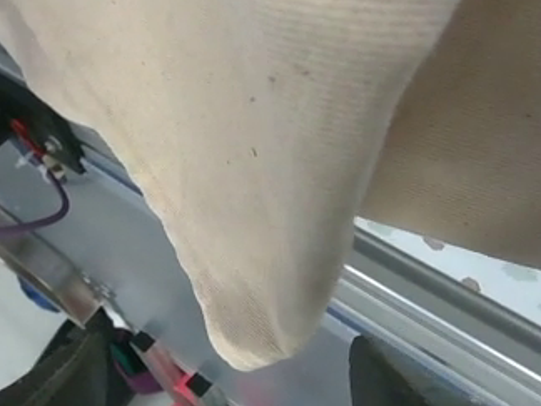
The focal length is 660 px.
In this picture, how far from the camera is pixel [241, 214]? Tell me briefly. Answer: The distance from the camera to pixel [241, 214] is 0.141 m.
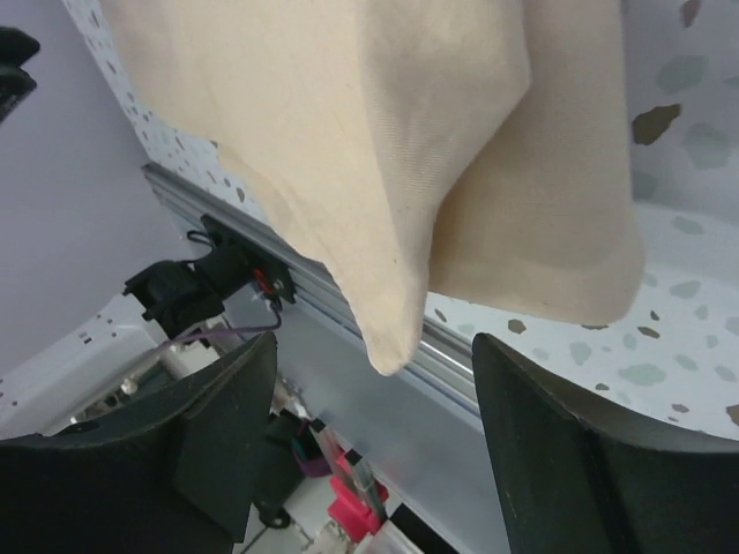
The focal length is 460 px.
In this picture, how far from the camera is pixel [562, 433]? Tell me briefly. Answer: The distance from the camera to pixel [562, 433] is 0.075 m.
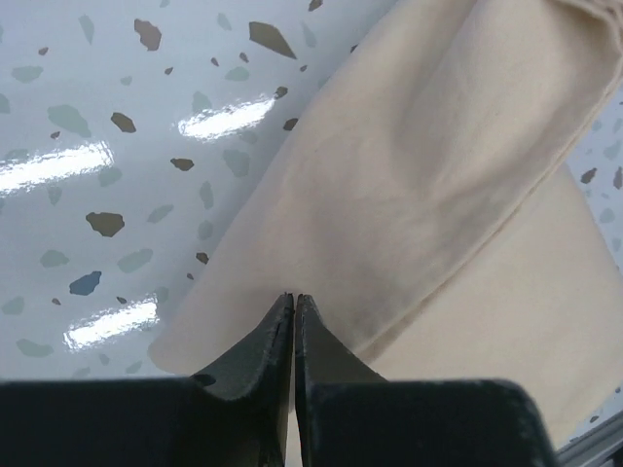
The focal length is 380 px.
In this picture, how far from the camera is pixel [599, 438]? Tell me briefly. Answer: The distance from the camera to pixel [599, 438] is 0.423 m.
